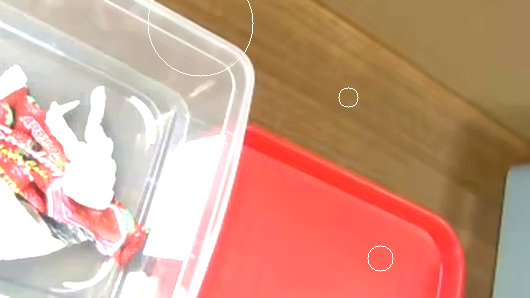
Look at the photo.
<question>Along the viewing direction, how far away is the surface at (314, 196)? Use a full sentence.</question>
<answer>Along the camera's viewing axis, the surface at (314, 196) is 0.461 metres out.</answer>
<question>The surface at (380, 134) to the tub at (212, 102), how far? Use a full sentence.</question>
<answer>The distance of the surface at (380, 134) from the tub at (212, 102) is about 0.226 metres.</answer>
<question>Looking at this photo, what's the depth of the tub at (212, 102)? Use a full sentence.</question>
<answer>The distance between the lens and the tub at (212, 102) is 0.347 metres.</answer>
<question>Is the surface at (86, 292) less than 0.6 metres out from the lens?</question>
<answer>Yep</answer>
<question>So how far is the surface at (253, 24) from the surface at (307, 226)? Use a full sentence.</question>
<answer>The estimated distance from the surface at (307, 226) to the surface at (253, 24) is 0.183 metres.</answer>
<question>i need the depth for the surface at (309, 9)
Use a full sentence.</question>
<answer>The camera is separated from the surface at (309, 9) by 0.503 metres.</answer>
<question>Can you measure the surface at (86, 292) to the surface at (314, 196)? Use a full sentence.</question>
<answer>A string stretched from the surface at (86, 292) to the surface at (314, 196) would measure 0.212 metres.</answer>
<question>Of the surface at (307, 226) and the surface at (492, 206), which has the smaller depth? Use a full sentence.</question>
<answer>For the surface at (307, 226) versus the surface at (492, 206), closer to the camera is the surface at (307, 226).</answer>
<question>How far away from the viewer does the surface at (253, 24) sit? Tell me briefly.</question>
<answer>The scene depth at the surface at (253, 24) is 0.464 metres.</answer>
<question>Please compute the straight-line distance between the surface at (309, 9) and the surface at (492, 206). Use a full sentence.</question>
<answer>The surface at (309, 9) and the surface at (492, 206) are 0.288 metres apart.</answer>
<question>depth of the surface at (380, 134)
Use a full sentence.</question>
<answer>Looking through the camera, the surface at (380, 134) is about 0.520 metres away.</answer>
